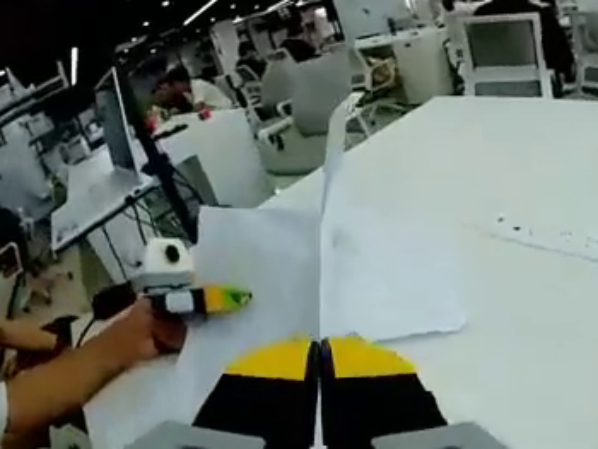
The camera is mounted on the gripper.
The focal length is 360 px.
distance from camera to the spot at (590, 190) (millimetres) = 271
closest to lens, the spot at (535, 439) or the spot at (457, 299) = spot at (535, 439)
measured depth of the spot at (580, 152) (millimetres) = 327
